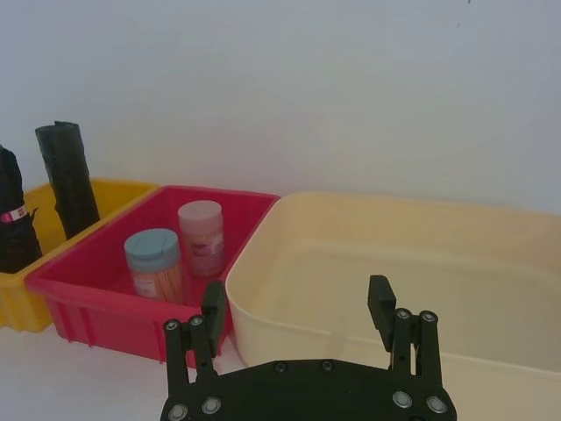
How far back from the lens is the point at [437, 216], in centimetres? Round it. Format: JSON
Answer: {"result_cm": 43}
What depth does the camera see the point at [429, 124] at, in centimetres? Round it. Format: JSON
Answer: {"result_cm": 44}
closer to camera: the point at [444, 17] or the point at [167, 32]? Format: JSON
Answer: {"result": "point at [444, 17]"}
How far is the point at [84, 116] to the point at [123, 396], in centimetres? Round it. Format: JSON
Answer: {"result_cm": 44}
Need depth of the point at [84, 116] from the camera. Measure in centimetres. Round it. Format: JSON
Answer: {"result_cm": 54}
